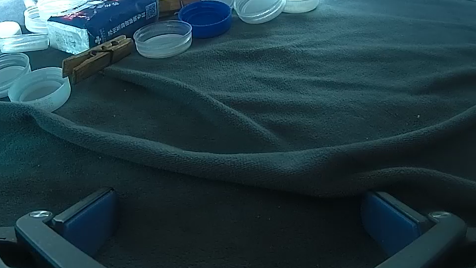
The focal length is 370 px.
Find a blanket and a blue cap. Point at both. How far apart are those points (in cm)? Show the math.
Blanket: pixel (338, 83), depth ~ 21.1 cm
Blue cap: pixel (206, 18), depth ~ 27.5 cm
Offset in the image plane ~ 9.8 cm
Depth offset = 27.5 - 21.1 = 6.4 cm
Straight-line distance = sqrt(offset in the image plane**2 + depth offset**2) = sqrt(9.8**2 + 6.4**2) = 11.7 cm
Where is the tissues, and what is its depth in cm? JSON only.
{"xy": [105, 23], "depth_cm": 24.7}
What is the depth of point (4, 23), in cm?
27.5
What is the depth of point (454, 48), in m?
0.237
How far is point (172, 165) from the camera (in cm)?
15.4
